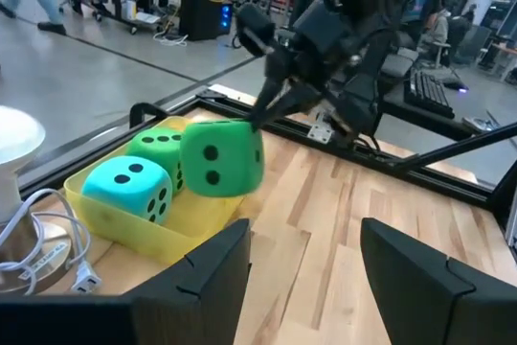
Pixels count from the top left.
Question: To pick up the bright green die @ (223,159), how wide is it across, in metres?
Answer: 0.088 metres

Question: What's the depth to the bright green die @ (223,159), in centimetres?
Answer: 32.4 centimetres

